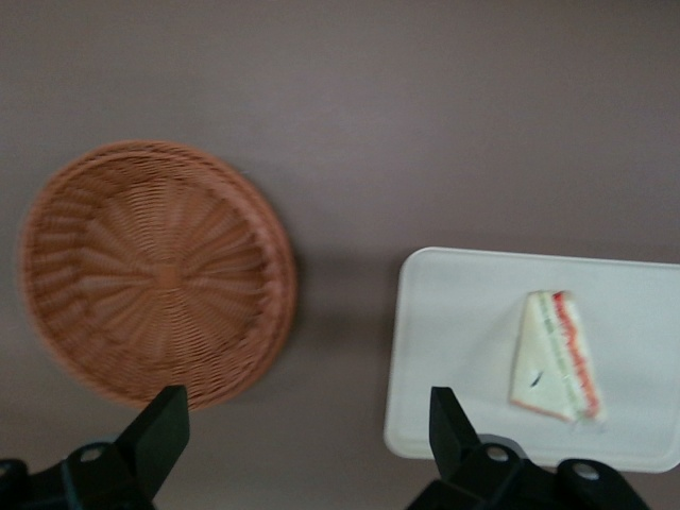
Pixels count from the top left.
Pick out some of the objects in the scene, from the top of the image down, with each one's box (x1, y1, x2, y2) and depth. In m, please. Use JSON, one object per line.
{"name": "brown wicker basket", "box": [21, 141, 296, 409], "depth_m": 0.471}
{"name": "white tray", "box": [385, 248, 680, 472], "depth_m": 0.481}

